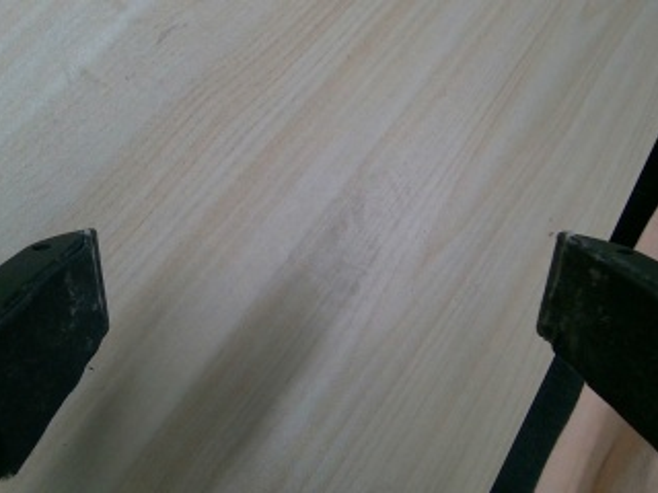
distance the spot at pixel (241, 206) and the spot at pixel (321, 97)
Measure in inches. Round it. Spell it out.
two inches

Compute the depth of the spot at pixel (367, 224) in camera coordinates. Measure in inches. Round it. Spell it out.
six inches

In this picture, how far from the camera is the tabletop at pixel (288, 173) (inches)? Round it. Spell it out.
six inches

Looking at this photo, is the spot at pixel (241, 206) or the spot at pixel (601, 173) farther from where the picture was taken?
the spot at pixel (601, 173)

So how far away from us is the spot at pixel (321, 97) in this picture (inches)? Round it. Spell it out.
six inches

